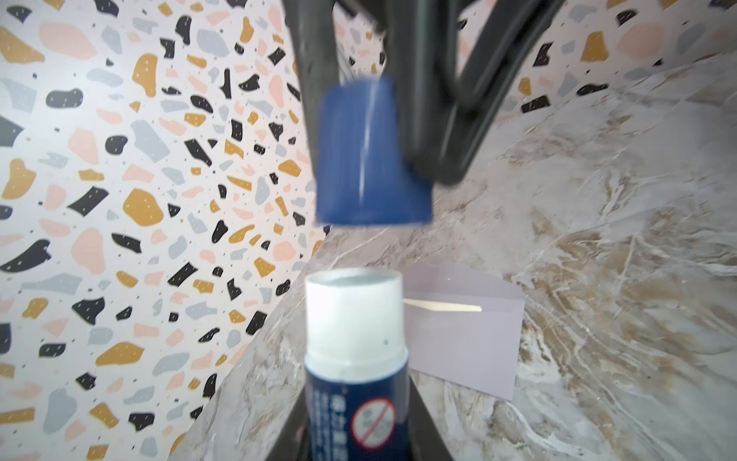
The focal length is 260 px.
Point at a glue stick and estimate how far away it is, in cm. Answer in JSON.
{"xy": [357, 388], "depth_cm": 5.4}
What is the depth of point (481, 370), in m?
0.293
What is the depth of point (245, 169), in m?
0.612
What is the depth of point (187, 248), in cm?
54.0
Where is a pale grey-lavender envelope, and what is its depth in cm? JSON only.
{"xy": [464, 346], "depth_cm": 32.0}
